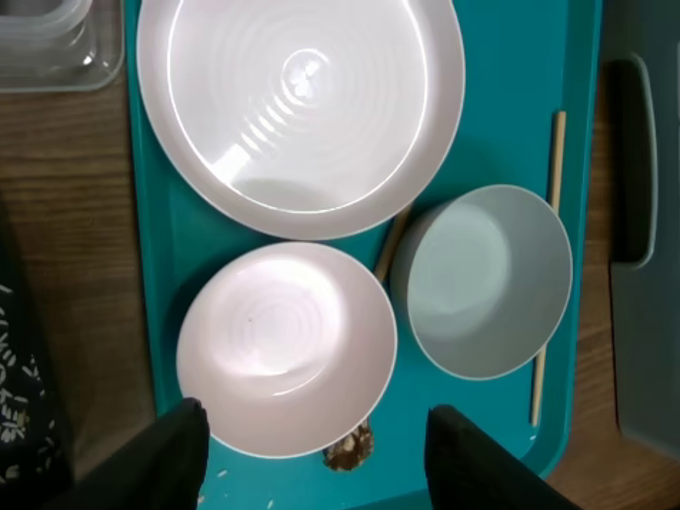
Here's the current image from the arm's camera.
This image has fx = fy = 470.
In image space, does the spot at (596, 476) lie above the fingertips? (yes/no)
no
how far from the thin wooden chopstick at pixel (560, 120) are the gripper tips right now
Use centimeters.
31.7 centimeters
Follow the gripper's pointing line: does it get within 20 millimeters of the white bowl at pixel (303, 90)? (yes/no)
no
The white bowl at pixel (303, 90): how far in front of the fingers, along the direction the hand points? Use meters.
0.214 meters
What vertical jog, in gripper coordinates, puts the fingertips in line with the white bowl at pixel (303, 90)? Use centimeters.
up 4.1 centimeters
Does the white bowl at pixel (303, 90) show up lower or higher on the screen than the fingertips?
higher
